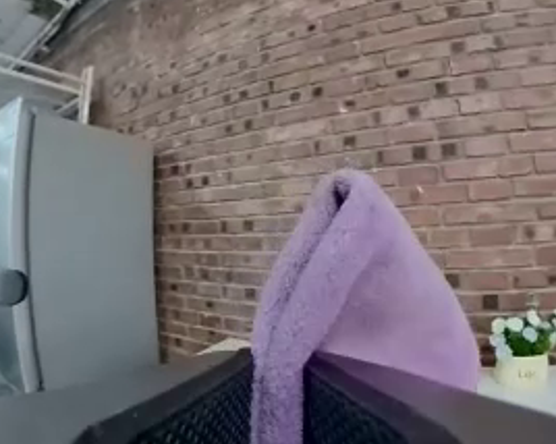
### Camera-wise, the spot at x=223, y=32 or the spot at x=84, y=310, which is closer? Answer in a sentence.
The spot at x=84, y=310 is the nearer one.

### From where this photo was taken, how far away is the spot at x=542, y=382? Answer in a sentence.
The camera is 555 millimetres from the spot at x=542, y=382.

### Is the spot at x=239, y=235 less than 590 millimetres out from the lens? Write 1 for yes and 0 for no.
0

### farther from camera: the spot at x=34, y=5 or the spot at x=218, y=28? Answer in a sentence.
I think the spot at x=34, y=5.

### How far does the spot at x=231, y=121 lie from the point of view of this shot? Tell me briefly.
Somewhere near 1096 millimetres.

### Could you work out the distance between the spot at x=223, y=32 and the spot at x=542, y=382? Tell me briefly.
1511 millimetres or so.

